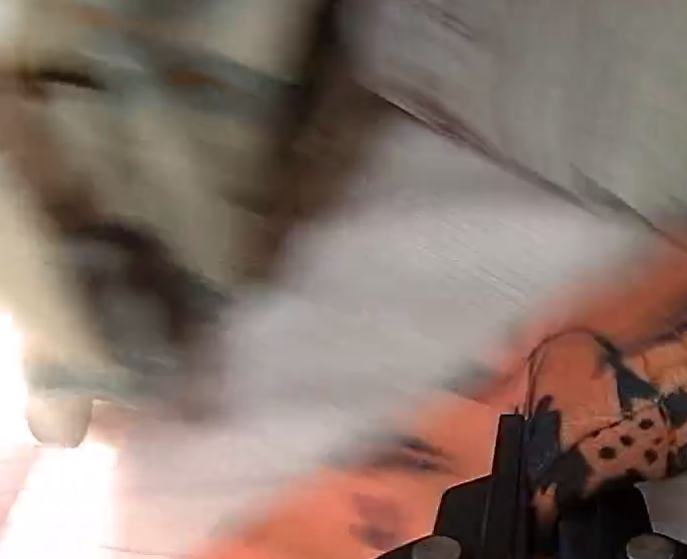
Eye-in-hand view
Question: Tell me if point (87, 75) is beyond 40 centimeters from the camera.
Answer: no

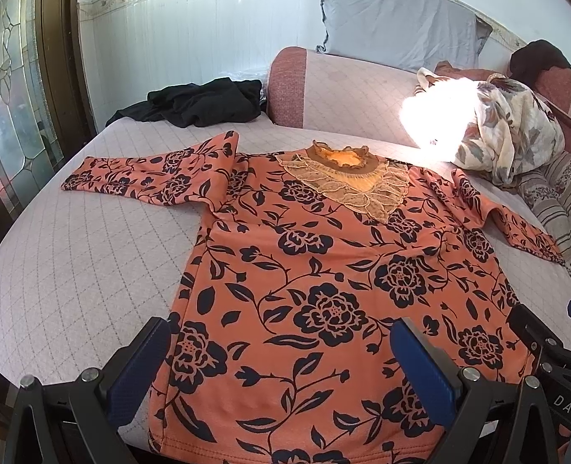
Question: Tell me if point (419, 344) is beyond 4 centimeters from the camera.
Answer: yes

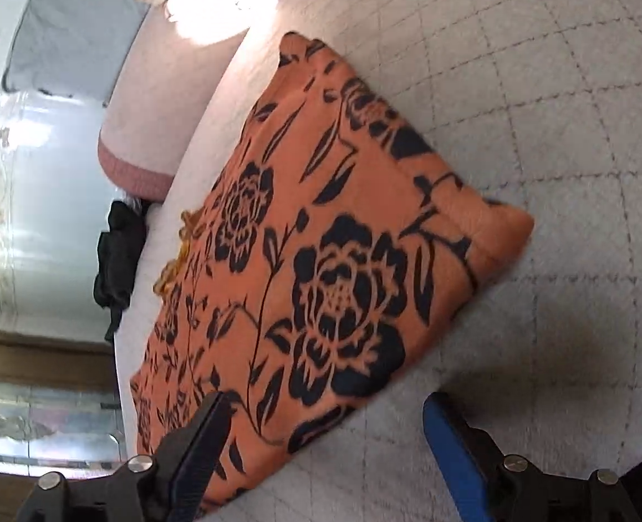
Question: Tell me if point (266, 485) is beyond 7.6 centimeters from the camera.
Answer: yes

